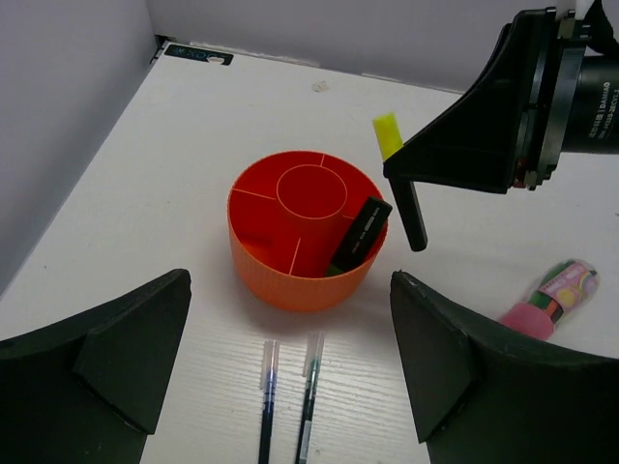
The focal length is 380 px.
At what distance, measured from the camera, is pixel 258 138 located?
532 millimetres

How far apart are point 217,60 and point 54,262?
1.353 feet

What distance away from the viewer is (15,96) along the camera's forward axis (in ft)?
1.297

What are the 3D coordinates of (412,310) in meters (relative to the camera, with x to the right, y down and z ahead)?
(0.034, 0.023, 0.118)

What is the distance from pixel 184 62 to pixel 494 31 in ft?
1.629

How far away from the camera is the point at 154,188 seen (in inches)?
18.34

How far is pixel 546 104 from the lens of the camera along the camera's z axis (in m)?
0.214

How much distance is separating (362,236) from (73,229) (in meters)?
0.323

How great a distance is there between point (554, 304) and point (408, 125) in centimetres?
32.6

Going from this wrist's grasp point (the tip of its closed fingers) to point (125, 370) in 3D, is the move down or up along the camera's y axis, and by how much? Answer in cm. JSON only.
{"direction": "down", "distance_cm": 1.8}

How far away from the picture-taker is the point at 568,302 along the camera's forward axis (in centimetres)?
38.5

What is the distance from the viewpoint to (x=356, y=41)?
634mm

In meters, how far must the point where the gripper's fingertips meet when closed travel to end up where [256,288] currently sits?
0.218

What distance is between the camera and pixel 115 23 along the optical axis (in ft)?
1.803

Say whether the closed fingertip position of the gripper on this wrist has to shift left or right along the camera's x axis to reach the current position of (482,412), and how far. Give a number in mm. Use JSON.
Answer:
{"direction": "right", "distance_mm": 40}

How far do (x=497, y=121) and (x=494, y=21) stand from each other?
0.472m

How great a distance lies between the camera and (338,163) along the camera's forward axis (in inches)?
15.38

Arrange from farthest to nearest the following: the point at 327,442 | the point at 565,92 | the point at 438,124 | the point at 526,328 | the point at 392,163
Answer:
1. the point at 526,328
2. the point at 327,442
3. the point at 392,163
4. the point at 438,124
5. the point at 565,92

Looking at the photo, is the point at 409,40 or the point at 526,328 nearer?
the point at 526,328

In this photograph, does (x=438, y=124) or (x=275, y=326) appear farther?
(x=275, y=326)

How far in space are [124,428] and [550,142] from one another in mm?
244

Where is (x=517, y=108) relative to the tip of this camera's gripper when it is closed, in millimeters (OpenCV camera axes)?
(129, -89, 65)

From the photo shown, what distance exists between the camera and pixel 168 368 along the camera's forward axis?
0.421ft

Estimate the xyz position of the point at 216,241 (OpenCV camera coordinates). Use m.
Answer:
(-0.098, 0.006, 0.432)

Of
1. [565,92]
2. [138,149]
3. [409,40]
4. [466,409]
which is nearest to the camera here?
[466,409]

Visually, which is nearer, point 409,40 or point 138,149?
point 138,149

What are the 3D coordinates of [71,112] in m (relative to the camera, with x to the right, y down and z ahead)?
(-0.297, -0.158, 0.483)
